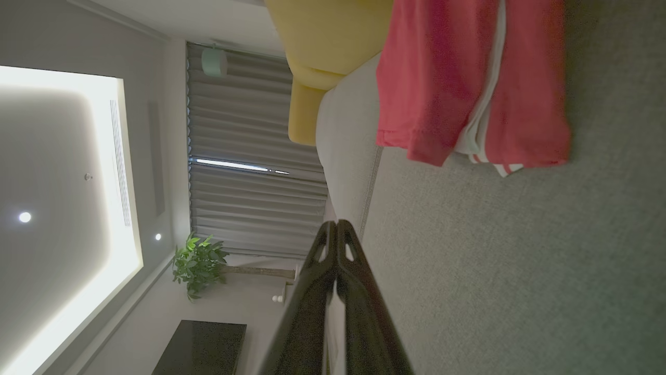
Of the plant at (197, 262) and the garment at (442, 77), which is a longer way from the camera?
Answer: plant
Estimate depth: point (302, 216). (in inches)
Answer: 158.3
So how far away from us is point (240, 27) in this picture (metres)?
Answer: 2.019
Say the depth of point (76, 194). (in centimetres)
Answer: 228.9
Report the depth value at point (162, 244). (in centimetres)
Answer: 365.5
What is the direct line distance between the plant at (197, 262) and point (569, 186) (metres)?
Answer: 3.589
